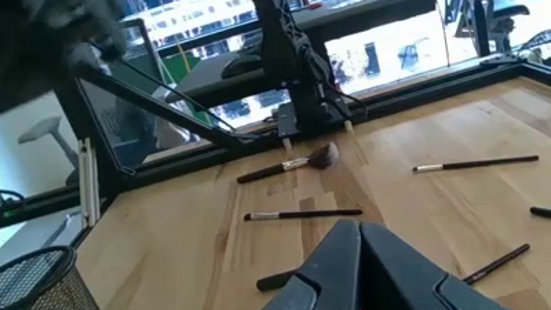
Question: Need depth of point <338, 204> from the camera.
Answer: 52.0 centimetres from the camera.

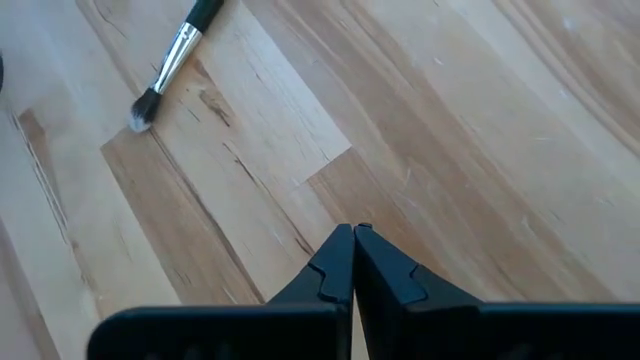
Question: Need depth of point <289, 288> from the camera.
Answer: 6.4 centimetres from the camera.

